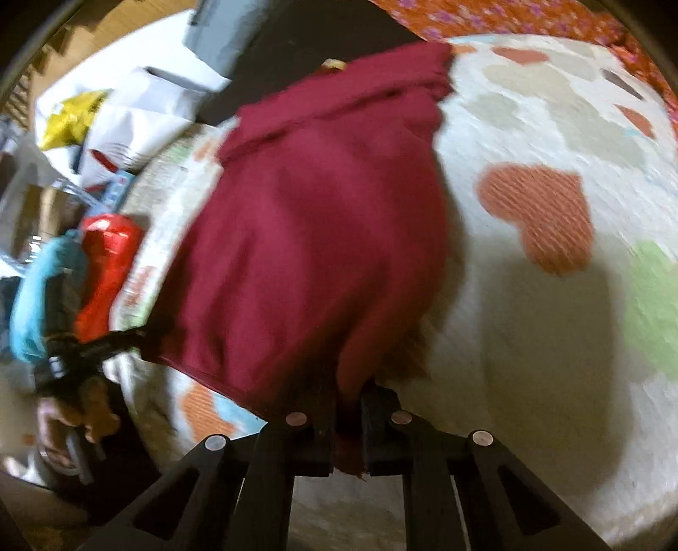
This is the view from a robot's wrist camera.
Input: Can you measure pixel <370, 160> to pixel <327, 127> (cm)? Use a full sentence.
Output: The real-world distance between pixel <370, 160> and pixel <327, 127> is approximately 9.9 centimeters.
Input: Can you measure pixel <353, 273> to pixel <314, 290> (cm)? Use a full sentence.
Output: The real-world distance between pixel <353, 273> and pixel <314, 290> is approximately 2.7 centimeters.
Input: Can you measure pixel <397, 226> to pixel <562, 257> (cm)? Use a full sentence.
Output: The real-world distance between pixel <397, 226> and pixel <562, 257> is approximately 10.0 centimeters.
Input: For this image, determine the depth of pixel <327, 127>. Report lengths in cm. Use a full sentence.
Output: From where the picture was taken, pixel <327, 127> is about 22.6 centimeters away.
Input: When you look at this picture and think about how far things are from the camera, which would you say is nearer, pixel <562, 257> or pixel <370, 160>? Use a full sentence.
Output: In the depth comparison of pixel <562, 257> and pixel <370, 160>, the closer one is pixel <562, 257>.
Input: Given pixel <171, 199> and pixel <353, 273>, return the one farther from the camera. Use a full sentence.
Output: In terms of distance to the camera, between pixel <171, 199> and pixel <353, 273> the larger belongs to pixel <171, 199>.
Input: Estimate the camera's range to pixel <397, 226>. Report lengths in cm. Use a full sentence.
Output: Measured from the camera, pixel <397, 226> is 14.3 centimeters away.
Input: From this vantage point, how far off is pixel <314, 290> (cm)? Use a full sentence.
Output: Relative to the camera, pixel <314, 290> sits at a depth of 16.0 centimeters.
